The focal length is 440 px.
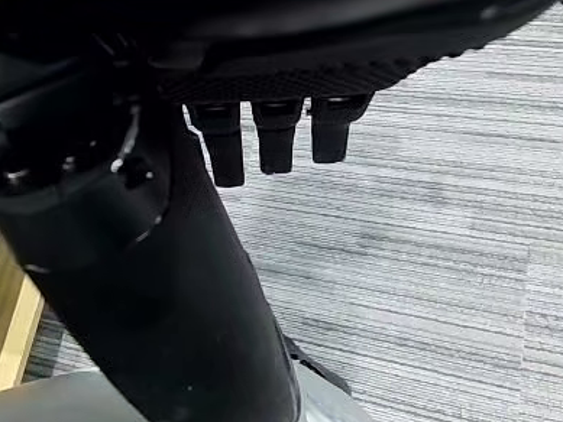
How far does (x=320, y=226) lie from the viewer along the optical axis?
59.9 cm

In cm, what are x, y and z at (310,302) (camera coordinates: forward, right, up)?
(57.3, 3.5, -11.8)

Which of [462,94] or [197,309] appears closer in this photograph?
[197,309]

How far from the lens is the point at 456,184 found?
596mm

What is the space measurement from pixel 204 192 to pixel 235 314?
2.2 centimetres

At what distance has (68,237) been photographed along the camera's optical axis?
0.056 metres

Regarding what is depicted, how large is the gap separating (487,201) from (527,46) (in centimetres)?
22.8

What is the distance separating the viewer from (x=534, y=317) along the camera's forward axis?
0.545 metres

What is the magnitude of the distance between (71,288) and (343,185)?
1.852 feet

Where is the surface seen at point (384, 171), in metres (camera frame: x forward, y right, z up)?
(0.612, 0.135, 0.053)

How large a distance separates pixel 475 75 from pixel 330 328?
39.4 centimetres

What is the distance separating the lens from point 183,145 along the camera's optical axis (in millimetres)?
67

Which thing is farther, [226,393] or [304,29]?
[226,393]

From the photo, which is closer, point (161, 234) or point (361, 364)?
point (161, 234)

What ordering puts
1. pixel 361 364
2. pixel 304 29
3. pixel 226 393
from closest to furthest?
pixel 304 29 → pixel 226 393 → pixel 361 364

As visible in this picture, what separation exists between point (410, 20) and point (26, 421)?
0.105 metres

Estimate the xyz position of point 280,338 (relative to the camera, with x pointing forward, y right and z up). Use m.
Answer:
(0.092, -0.001, -0.027)

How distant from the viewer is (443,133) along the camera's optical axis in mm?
618

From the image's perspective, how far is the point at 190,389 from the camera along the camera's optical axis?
74 mm

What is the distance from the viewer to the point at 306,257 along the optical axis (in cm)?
58.9

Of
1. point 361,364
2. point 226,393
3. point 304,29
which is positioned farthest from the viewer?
point 361,364

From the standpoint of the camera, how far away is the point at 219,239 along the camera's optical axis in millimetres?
72

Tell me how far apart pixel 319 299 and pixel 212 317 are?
0.514m
